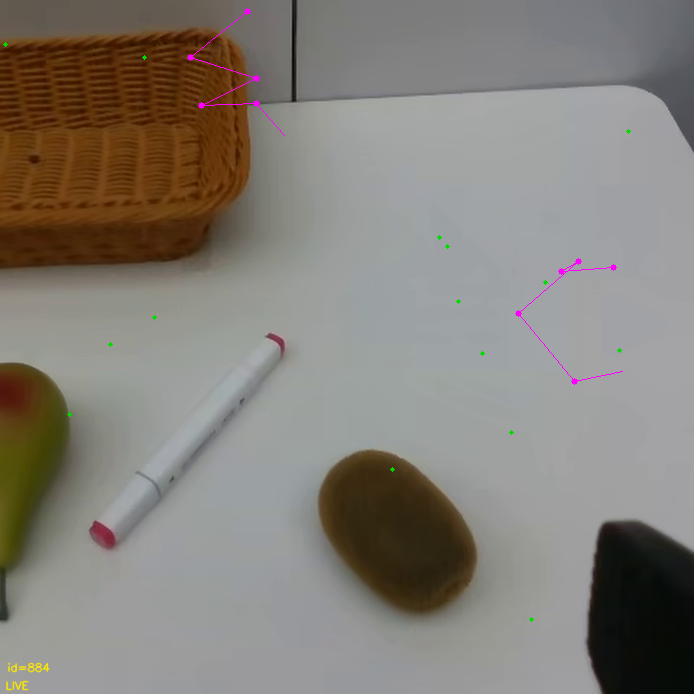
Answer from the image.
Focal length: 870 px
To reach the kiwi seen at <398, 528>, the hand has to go right.
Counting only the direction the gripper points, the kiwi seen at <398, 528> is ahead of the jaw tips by 219 millimetres.
